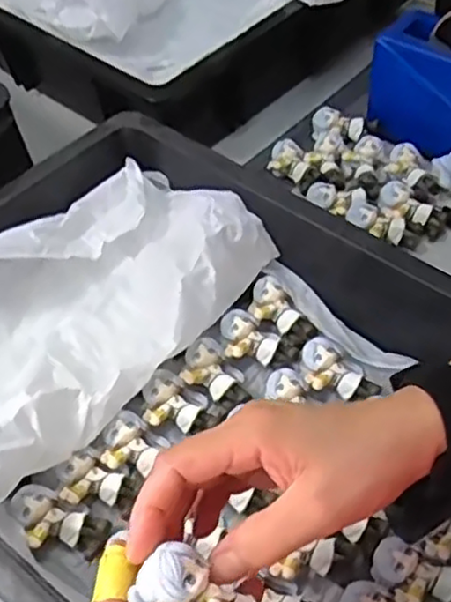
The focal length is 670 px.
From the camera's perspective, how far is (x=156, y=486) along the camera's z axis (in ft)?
0.890

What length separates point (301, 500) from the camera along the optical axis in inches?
10.38

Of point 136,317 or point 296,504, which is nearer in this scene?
point 296,504

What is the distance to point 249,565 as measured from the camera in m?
0.267

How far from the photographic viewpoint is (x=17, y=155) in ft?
1.899

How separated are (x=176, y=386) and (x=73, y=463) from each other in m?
0.085

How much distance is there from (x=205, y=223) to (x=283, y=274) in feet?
0.241

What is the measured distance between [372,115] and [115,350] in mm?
329

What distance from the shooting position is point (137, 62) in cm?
72.5

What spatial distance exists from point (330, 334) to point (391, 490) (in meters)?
0.230

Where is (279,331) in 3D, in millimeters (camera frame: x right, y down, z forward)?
(42, 24, 502)

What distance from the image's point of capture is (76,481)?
43.0 centimetres

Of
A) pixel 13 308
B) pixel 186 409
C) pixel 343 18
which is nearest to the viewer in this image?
pixel 186 409

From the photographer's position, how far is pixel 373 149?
1.984 ft

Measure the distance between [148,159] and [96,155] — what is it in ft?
0.132

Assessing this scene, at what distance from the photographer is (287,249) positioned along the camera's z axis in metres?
0.505

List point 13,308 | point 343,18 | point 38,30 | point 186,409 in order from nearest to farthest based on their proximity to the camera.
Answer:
point 186,409 < point 13,308 < point 38,30 < point 343,18

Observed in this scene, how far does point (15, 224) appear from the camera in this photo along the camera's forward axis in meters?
0.517

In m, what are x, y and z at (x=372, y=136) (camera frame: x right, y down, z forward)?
(0.132, -0.145, 0.603)

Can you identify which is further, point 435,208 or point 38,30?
point 38,30

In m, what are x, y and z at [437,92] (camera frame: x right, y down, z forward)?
(0.180, -0.174, 0.570)

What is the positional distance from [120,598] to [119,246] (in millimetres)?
326

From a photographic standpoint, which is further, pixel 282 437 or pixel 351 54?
pixel 351 54
